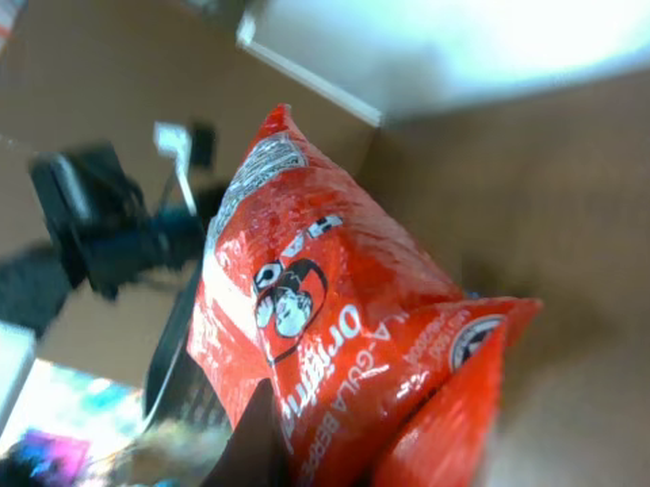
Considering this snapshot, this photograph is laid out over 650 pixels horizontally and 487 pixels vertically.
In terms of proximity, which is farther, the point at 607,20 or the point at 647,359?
the point at 607,20

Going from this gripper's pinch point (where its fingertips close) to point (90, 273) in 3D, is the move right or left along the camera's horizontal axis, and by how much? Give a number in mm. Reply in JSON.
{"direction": "left", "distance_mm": 217}

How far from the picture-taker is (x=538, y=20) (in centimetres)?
49.2

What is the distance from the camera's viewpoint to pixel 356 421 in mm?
66

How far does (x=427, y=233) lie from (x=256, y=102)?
538 mm

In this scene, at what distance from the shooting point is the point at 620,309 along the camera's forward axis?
15.30 inches

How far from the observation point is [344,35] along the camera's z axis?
0.756m

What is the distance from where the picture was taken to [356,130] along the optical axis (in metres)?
1.081

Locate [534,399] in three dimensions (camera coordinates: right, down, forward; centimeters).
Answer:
(20.4, 15.3, 42.6)

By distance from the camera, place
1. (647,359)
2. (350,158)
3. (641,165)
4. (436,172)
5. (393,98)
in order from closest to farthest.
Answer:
1. (647,359)
2. (641,165)
3. (436,172)
4. (393,98)
5. (350,158)

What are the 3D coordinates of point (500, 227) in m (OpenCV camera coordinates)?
(0.227, -0.020, 0.568)

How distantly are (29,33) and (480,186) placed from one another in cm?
93.6

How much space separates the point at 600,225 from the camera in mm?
441

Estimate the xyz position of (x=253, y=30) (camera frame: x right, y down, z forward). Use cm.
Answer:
(-15.4, -46.2, 94.7)

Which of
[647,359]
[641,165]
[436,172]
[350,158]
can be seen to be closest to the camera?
[647,359]

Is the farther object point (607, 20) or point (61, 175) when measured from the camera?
point (607, 20)

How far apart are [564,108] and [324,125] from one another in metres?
0.602

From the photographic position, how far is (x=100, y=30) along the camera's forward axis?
91.6cm

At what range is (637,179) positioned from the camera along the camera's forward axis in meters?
0.426

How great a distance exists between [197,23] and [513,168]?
75.3 centimetres

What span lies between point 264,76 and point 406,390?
1038 millimetres

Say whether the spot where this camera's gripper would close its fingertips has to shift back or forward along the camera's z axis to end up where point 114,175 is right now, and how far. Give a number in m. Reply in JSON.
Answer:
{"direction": "forward", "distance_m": 0.305}

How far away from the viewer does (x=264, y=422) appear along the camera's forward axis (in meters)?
0.069

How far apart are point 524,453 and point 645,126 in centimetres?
34.9

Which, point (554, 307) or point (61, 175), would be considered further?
point (554, 307)

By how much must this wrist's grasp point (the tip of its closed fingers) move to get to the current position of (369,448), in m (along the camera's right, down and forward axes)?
(0.006, -0.005, -0.031)

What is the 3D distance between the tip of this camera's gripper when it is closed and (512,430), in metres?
0.415
